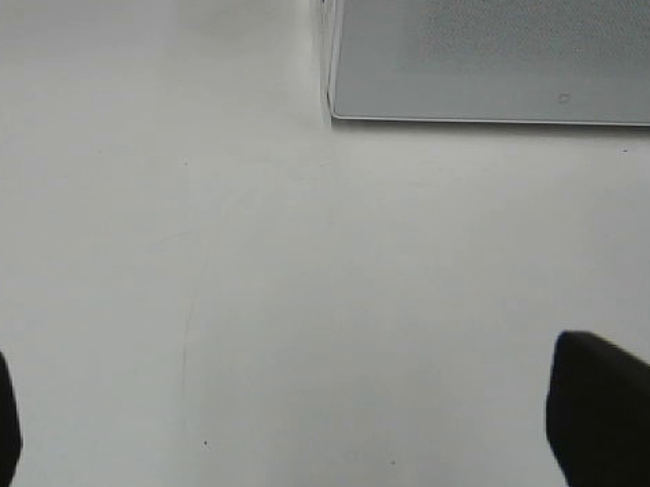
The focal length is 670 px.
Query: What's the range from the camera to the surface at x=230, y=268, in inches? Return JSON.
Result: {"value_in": 17.7}
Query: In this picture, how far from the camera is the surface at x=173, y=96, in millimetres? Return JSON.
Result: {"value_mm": 568}
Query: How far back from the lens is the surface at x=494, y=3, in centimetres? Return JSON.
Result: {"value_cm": 47.0}
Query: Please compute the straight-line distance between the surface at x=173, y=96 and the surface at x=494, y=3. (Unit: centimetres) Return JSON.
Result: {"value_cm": 26.6}
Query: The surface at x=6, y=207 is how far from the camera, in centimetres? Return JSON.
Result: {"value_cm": 47.6}
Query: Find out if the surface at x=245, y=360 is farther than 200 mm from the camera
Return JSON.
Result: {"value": true}
